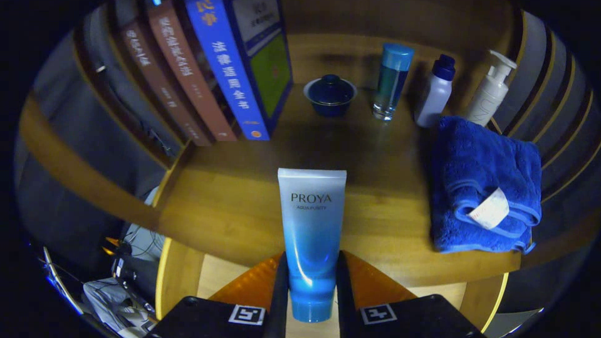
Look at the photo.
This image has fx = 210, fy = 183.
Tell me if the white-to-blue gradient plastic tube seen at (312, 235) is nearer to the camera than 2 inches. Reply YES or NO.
NO

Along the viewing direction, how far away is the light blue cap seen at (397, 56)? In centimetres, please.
17.2 centimetres

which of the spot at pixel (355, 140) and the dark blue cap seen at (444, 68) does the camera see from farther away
the spot at pixel (355, 140)

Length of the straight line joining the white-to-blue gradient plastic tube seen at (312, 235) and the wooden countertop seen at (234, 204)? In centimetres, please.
15.4 centimetres

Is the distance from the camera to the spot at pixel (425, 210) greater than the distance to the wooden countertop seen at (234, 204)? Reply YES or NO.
NO

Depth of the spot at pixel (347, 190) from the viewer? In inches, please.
9.1 inches

